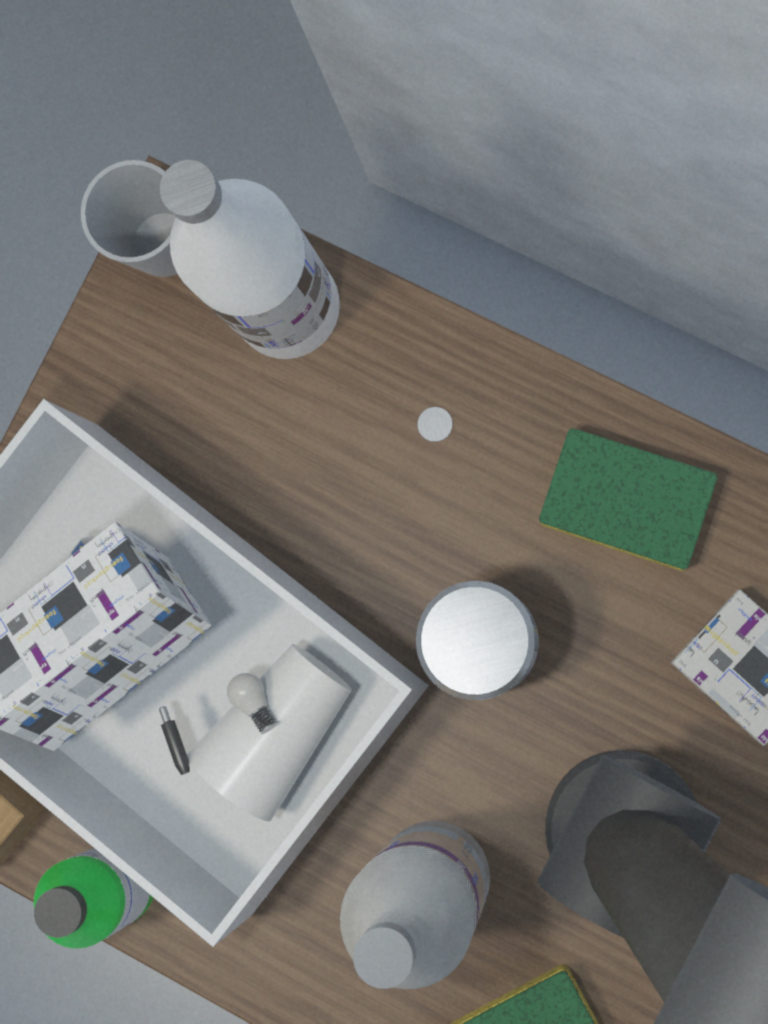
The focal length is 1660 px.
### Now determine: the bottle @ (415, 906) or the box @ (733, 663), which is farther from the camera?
The box is further away.

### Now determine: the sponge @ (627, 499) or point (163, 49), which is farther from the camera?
Point (163, 49) is further away.

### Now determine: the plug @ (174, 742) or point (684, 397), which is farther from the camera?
Point (684, 397) is further away.

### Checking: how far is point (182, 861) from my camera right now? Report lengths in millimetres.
I'd say 1121 mm.

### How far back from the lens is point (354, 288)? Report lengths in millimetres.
It's 1167 mm away.

